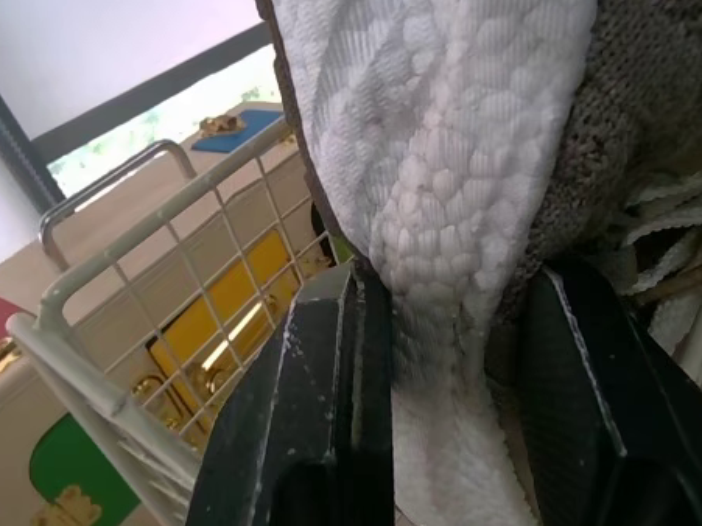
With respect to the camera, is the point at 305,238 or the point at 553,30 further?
the point at 305,238

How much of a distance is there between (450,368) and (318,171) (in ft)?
0.111

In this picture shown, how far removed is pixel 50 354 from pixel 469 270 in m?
0.130

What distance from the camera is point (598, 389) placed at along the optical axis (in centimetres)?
6.3

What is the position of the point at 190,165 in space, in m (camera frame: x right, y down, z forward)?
(-0.105, -0.065, 0.407)

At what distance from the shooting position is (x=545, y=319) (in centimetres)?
7.5

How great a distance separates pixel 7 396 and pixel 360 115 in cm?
30.0

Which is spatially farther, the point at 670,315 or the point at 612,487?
the point at 670,315

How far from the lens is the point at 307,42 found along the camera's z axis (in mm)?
78

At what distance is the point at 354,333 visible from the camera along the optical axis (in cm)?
7.3

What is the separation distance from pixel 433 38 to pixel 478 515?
3.16 inches

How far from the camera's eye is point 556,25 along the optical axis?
6.1cm

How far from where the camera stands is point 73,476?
0.341m

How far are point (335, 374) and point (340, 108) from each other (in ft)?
0.112

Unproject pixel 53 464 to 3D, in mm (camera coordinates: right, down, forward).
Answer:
(-154, 105, 334)

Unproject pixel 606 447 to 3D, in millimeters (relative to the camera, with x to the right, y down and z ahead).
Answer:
(25, 18, 61)

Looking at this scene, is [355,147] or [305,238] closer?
[355,147]

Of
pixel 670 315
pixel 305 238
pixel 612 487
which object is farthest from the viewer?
pixel 305 238

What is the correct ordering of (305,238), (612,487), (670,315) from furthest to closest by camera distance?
1. (305,238)
2. (670,315)
3. (612,487)

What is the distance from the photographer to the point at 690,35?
0.061 metres

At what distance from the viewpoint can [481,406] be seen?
91mm

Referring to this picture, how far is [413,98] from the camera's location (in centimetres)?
7.4
